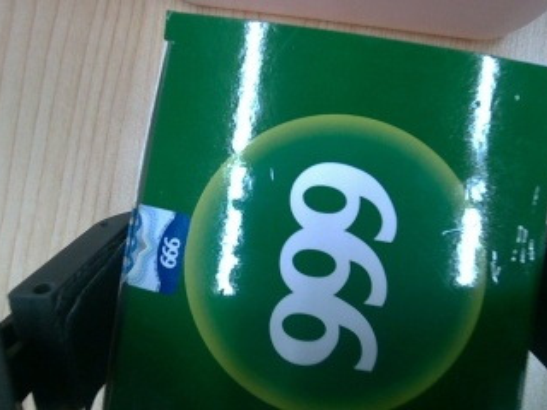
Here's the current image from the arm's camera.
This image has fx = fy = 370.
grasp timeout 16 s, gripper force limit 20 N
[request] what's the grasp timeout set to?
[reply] 16 s
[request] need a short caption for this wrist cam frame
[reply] Green 666/999 box on a wooden surface
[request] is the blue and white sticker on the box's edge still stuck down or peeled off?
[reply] It's still stuck down on the edge of the box.
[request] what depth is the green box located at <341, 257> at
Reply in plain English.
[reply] The green box located at <341, 257> is at a depth of 6.0cm.
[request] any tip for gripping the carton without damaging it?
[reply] Close the jaws gently on its sides so the carton doesn't get crushed.
